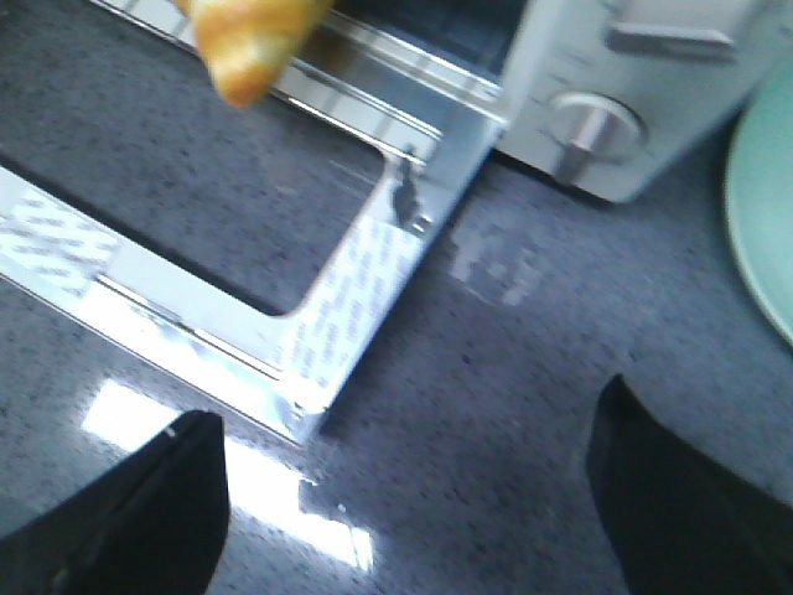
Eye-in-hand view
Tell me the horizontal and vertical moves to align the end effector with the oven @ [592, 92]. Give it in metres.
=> 0.064 metres to the right and 0.058 metres up.
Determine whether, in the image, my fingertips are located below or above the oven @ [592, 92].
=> Below.
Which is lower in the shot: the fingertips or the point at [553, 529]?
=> The point at [553, 529].
